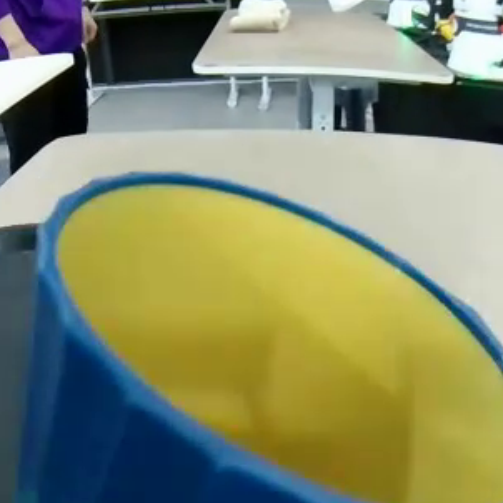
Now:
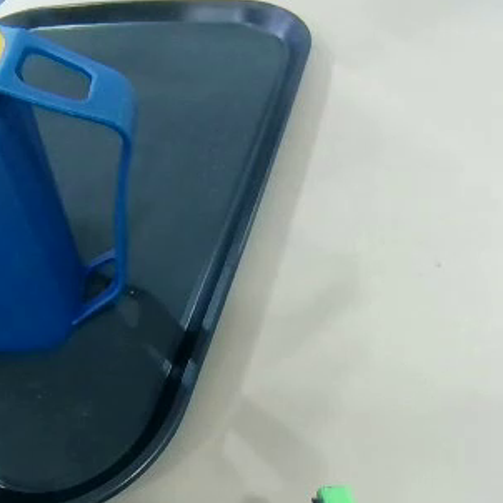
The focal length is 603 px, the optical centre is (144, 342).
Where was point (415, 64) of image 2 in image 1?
[489, 300]
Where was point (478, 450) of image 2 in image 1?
out of view
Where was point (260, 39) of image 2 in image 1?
hidden
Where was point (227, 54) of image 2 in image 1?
hidden
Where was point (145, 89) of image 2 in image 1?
hidden
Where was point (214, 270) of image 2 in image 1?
out of view
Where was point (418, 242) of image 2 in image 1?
out of view
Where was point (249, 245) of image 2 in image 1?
out of view
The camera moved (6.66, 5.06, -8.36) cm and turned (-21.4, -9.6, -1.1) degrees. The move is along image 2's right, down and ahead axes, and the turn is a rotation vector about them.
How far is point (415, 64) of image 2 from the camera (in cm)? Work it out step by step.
In image 1: (489, 300)
Lens distortion: too large to triangulate
Depth: about 30.7 cm
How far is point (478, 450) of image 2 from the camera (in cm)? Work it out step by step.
In image 1: out of view, so can't triangulate
Depth: about 18.8 cm
